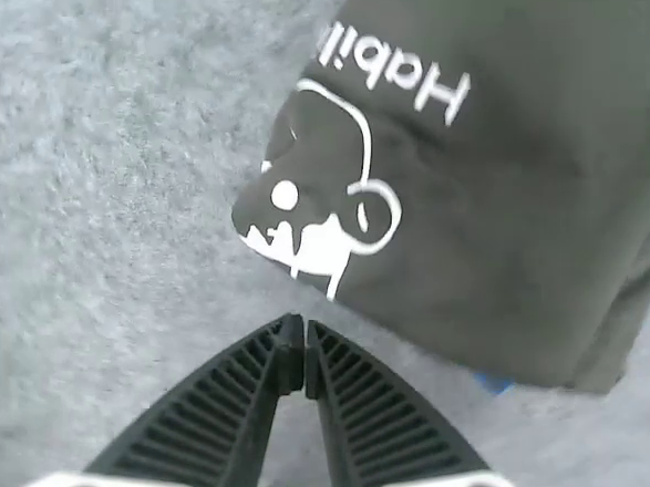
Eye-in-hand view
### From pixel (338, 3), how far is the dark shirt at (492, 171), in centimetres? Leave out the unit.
12.5

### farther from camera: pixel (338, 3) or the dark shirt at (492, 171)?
pixel (338, 3)

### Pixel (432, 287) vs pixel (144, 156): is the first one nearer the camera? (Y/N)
Y.

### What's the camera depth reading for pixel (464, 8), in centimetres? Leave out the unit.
19.2

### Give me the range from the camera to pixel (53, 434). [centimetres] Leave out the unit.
26.8

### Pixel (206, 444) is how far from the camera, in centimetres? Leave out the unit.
8.8

